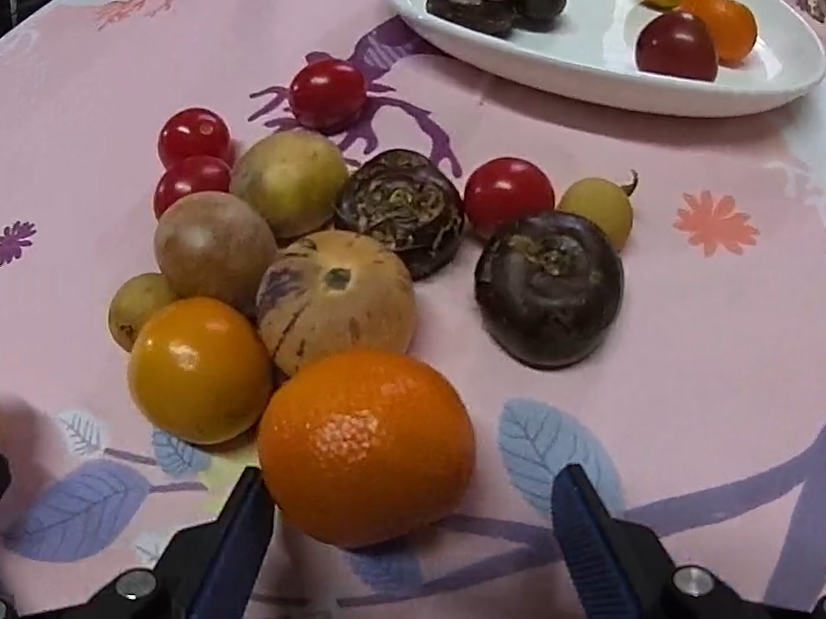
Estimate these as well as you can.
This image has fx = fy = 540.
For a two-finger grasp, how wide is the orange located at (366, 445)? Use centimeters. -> 4.4 centimeters
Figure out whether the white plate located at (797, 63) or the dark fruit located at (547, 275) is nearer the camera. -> the dark fruit
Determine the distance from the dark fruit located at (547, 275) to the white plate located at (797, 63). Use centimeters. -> 22.7 centimeters
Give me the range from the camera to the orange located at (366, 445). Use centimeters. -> 10.0 centimeters
